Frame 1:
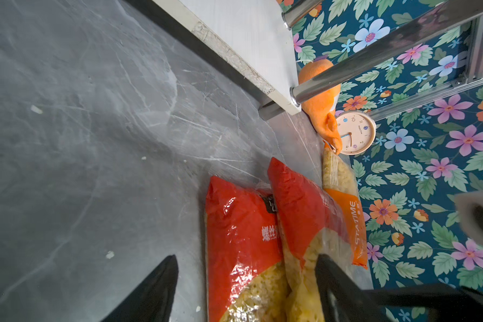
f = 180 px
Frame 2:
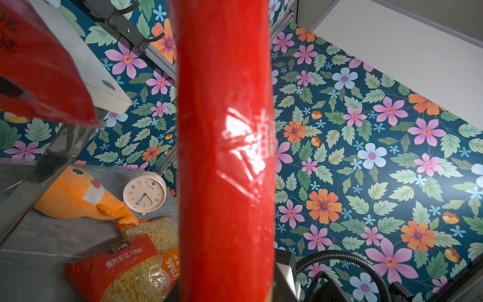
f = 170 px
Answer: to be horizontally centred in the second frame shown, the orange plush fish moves right.
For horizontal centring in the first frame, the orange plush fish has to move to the left.
